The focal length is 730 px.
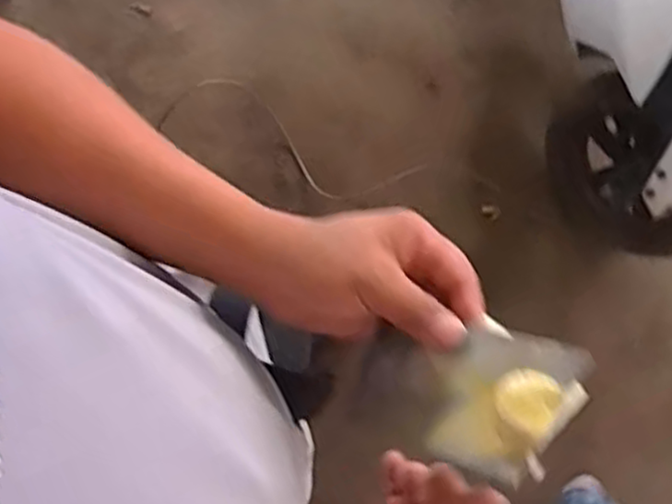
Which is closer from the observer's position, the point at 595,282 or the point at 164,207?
the point at 164,207

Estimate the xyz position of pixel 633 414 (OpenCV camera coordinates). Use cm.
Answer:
(61.9, 33.7, 149.0)

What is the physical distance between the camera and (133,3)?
1.651m

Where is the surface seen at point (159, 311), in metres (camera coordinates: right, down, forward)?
(-0.082, 0.028, 0.349)

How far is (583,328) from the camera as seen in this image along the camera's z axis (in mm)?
1528

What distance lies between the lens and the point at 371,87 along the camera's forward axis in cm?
166.0

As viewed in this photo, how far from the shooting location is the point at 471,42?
161.8cm

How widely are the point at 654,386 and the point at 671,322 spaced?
138 millimetres

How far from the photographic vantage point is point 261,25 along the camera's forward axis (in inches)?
66.11

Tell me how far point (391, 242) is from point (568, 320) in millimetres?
1225

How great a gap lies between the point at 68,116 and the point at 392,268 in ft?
0.640

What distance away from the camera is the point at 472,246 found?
1.595m

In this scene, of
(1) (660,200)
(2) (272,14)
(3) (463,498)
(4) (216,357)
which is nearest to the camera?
(4) (216,357)

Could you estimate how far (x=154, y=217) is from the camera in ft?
1.381

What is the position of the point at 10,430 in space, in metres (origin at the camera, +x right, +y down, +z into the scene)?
(-0.100, 0.055, 0.233)

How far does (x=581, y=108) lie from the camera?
1.452m

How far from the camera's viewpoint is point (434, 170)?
160.1cm

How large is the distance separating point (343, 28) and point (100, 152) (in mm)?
1349

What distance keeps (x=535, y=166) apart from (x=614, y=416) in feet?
1.794

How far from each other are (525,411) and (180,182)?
0.743 feet

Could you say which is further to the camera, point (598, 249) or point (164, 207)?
point (598, 249)

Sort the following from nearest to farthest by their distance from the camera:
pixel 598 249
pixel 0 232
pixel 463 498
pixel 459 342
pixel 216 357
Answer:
pixel 0 232
pixel 216 357
pixel 459 342
pixel 463 498
pixel 598 249

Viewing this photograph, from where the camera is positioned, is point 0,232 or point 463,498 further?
point 463,498
